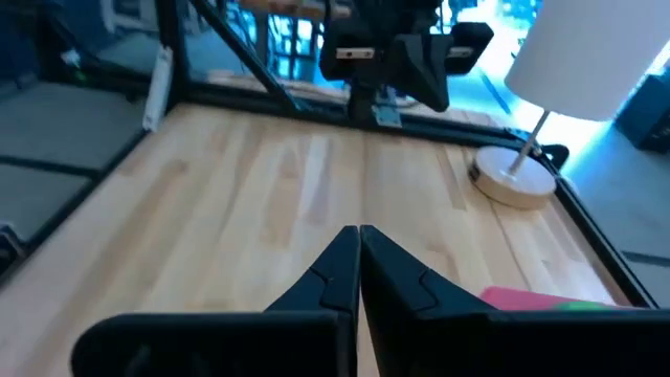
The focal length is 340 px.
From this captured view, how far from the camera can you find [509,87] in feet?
1.650

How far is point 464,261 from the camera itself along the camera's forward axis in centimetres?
45.7

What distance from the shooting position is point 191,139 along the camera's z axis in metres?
0.589

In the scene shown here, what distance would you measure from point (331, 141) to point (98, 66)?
20.14 inches

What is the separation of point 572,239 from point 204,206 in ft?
1.807

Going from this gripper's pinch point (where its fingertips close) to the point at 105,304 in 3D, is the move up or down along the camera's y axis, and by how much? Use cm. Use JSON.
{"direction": "down", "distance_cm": 10.1}

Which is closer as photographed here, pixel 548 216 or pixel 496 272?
pixel 496 272

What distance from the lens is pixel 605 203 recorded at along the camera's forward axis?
216.7 cm

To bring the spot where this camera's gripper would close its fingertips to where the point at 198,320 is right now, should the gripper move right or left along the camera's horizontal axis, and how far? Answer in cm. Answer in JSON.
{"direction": "left", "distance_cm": 2.5}

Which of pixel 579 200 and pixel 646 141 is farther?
pixel 646 141

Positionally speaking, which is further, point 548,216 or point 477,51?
point 548,216

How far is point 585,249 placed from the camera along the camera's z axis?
0.508 metres

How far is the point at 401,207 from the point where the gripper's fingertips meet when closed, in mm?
426

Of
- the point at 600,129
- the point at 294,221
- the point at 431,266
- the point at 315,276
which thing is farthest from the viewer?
the point at 600,129

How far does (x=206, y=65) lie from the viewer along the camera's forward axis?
76.7 cm

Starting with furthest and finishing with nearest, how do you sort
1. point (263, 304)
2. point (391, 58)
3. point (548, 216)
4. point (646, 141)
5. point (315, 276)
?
1. point (646, 141)
2. point (548, 216)
3. point (263, 304)
4. point (391, 58)
5. point (315, 276)

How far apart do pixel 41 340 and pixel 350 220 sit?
354mm

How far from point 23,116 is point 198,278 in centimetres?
249.5

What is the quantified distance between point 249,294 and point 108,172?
0.987 feet

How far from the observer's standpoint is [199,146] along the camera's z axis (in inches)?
22.79

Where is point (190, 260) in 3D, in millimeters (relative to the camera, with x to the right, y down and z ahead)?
(-167, 86, 399)

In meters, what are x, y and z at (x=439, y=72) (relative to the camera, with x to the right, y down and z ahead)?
(0.102, -0.110, 0.329)

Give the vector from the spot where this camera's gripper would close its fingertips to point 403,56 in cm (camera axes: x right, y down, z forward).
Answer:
(5.7, -14.5, 21.9)

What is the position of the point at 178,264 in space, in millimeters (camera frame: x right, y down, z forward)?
(-178, 89, 393)

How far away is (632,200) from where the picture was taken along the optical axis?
2.233 metres

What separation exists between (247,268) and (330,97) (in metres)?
0.467

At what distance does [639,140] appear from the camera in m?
2.890
